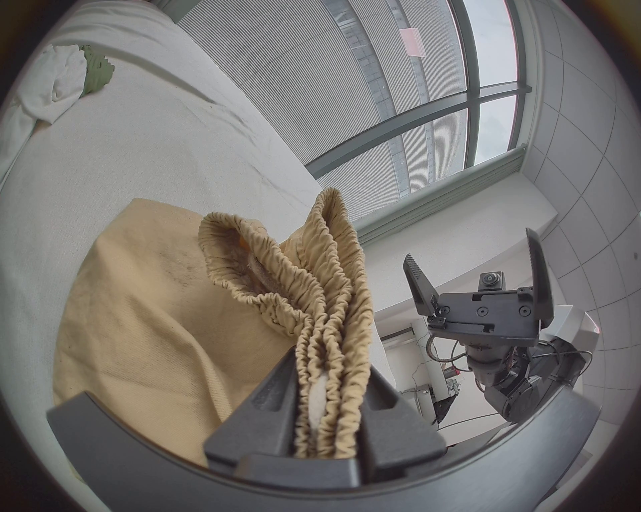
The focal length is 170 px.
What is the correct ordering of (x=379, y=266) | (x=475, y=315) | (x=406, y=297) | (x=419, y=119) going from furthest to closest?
(x=379, y=266) → (x=406, y=297) → (x=419, y=119) → (x=475, y=315)

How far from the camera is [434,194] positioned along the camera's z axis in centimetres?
148.0

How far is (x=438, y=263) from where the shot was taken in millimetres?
1599

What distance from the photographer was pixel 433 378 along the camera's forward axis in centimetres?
153.7

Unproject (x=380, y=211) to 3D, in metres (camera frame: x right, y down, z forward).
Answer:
(0.603, -0.449, 1.634)

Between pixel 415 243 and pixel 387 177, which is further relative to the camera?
pixel 415 243

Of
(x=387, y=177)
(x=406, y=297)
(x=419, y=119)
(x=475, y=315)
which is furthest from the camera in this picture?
(x=406, y=297)

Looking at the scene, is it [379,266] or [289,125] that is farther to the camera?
[379,266]

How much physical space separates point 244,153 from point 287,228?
0.792 ft

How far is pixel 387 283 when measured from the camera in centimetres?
178.4

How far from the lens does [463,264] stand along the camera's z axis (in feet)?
4.85

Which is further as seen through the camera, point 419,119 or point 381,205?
point 381,205

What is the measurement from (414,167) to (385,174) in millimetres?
309

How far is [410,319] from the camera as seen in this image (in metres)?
2.10

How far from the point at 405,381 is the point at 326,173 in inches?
103.45

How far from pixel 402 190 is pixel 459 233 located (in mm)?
816

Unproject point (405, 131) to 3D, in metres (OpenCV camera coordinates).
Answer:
(0.633, -0.927, 1.020)

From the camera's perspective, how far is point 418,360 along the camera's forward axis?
1858mm

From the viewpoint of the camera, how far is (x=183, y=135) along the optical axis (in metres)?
0.22

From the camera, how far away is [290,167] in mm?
752

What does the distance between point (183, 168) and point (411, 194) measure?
71.80 inches

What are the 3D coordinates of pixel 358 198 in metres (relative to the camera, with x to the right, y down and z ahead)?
(0.361, -0.548, 1.560)

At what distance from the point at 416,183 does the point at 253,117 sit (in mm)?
1569
